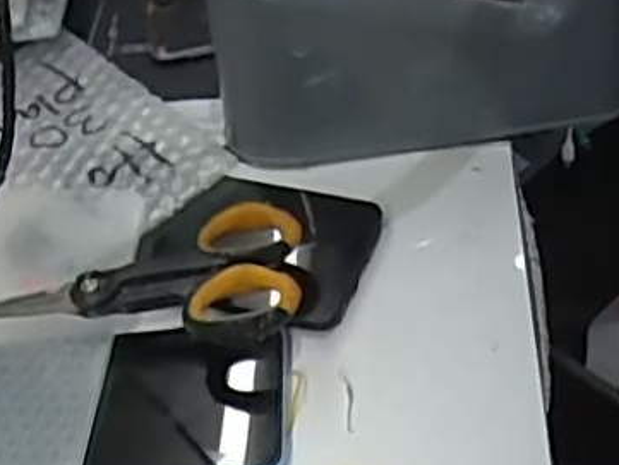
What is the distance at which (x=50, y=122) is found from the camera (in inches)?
21.06

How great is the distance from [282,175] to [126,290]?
0.376ft

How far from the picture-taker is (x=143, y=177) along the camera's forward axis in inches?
19.28

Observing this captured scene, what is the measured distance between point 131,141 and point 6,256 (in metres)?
0.085

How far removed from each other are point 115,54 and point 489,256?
278 mm

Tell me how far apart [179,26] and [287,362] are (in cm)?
26.6

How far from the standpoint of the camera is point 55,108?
0.544 metres

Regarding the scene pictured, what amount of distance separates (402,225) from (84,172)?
162mm

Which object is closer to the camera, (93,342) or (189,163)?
(93,342)

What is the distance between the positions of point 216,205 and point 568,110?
0.185 meters

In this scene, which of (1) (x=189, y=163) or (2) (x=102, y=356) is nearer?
(2) (x=102, y=356)

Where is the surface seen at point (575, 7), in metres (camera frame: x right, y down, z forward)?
(0.126, -0.106, 0.455)

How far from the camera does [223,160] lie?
0.490 m

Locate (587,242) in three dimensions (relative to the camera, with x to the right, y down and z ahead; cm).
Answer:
(31.2, 1.2, 105.5)

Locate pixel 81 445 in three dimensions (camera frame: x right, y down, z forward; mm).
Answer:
(-90, 85, 393)

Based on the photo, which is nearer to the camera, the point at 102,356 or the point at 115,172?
the point at 102,356

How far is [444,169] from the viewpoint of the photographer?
48.2 centimetres

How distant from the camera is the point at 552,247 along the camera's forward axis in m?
1.060

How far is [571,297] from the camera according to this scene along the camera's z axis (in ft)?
3.607

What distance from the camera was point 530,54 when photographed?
1.562ft

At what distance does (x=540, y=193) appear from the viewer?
1.019 meters
